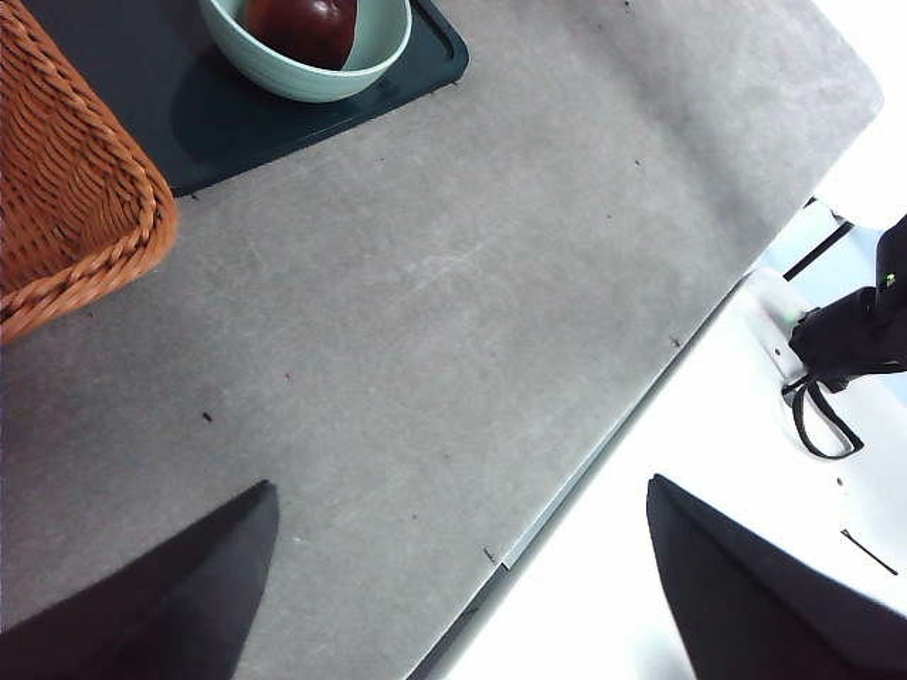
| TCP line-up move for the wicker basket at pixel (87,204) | 167 mm left, 28 mm up |
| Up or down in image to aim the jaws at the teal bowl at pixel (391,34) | Up |
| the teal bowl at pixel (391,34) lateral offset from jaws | 46 mm left |
